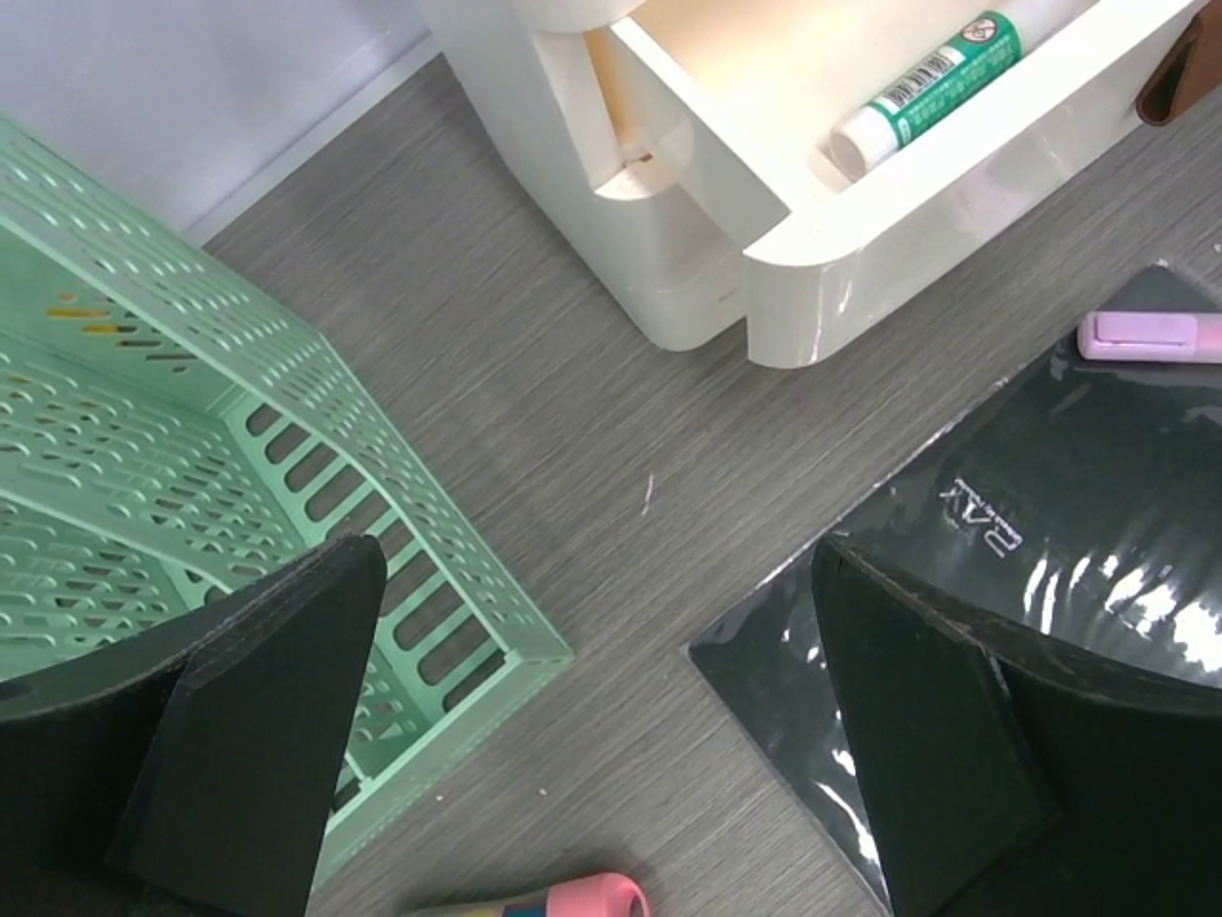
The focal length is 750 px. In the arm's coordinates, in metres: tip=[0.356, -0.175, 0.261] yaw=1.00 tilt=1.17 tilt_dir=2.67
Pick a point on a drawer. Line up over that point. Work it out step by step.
Drawer: pixel (732, 90)
Spot straight below the gripper: (705, 630)
Offset right in the picture ≈ 0.031 m
Offset up in the picture ≈ 0.166 m
Picture right, in the arm's axes = (cos(yaw), sin(yaw)) = (cos(1.00), sin(1.00)) = (0.540, 0.841)
Picture up, in the arm's axes = (-sin(yaw), cos(yaw)) = (-0.841, 0.540)
Move = offset right * picture right + offset up * picture up = 0.031 * (0.540, 0.841) + 0.166 * (-0.841, 0.540) = (-0.123, 0.116) m
Goal = tip + move = (0.356, -0.175) + (-0.123, 0.116) = (0.233, -0.059) m
Distance to move = sqrt((-0.123)^2 + 0.116^2) = 0.169 m
Lined up before moving (within 0.02 m)? 0.169 >= 0.02, so no
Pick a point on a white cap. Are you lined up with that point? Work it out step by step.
White cap: pixel (863, 142)
Spot straight below the gripper: (705, 630)
Offset right in the picture ≈ 0.069 m
Offset up in the picture ≈ 0.133 m
Picture right, in the arm's axes = (cos(yaw), sin(yaw)) = (cos(1.00), sin(1.00)) = (0.540, 0.841)
Picture up, in the arm's axes = (-sin(yaw), cos(yaw)) = (-0.841, 0.540)
Move = offset right * picture right + offset up * picture up = 0.069 * (0.540, 0.841) + 0.133 * (-0.841, 0.540) = (-0.075, 0.130) m
Goal = tip + move = (0.356, -0.175) + (-0.075, 0.130) = (0.281, -0.045) m
Distance to move = sqrt((-0.075)^2 + 0.130^2) = 0.150 m
Lined up (within 0.02 m)? 0.150 >= 0.02, so no
